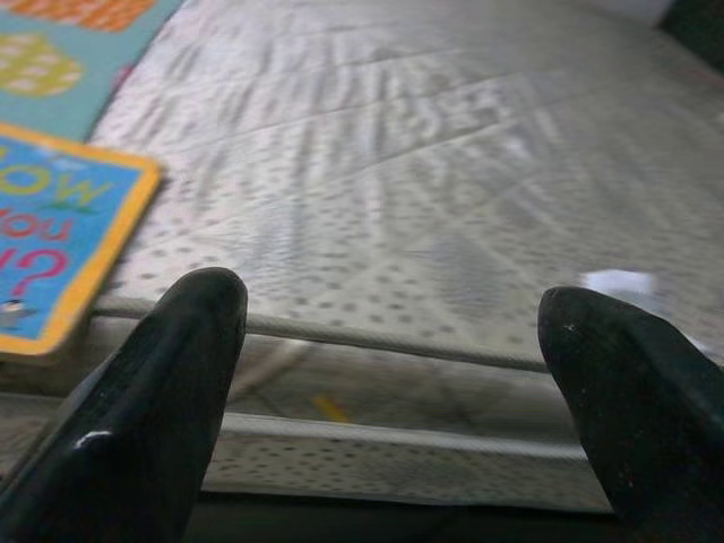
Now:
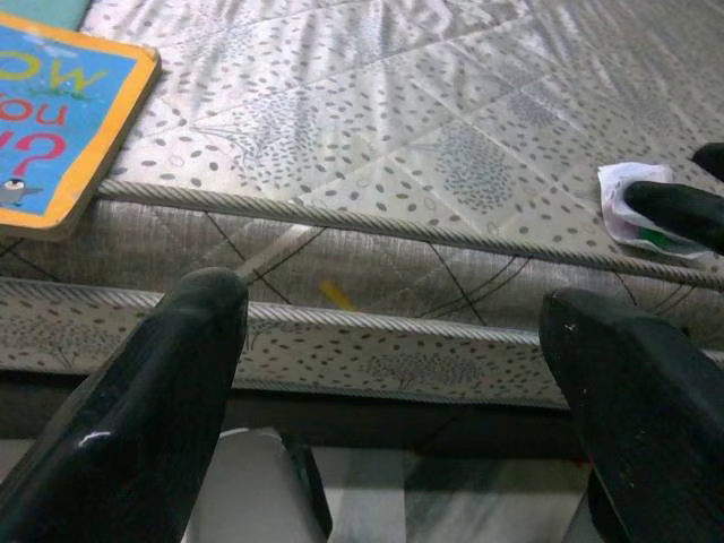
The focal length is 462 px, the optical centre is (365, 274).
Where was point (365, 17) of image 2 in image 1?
[360, 123]
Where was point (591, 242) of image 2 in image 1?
hidden
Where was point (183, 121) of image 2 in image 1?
[183, 231]
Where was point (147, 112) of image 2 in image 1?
[148, 223]
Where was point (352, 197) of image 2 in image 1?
[346, 309]
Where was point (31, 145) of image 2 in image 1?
[32, 262]
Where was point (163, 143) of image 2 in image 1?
[162, 254]
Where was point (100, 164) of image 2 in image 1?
[97, 279]
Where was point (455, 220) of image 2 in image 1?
[447, 330]
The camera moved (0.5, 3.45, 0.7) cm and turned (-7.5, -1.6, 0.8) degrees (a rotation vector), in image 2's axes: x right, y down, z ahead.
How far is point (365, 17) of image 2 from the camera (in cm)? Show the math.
Match in image 1: (360, 123)
Lens distortion: small
Without the rotation = (360, 123) rotated by (7.5, 1.6, -0.8) degrees = (370, 53)
Disparity in y = 53 − 17 = 36 px
Pixels from centre = 53 − 274 = -221 px
Depth = (focal length × move down − pixels from centre × move ahead) ÷ disparity = (462 × 3.45 − (-221) × 0.7) ÷ 36 = (1593.9 − (-154.7)) ÷ 36 = 1748.6 ÷ 36 = 48.6 cm
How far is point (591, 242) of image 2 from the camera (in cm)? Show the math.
Match in image 1: hidden, so can't triangulate
Estimated depth ≈ 34.4 cm
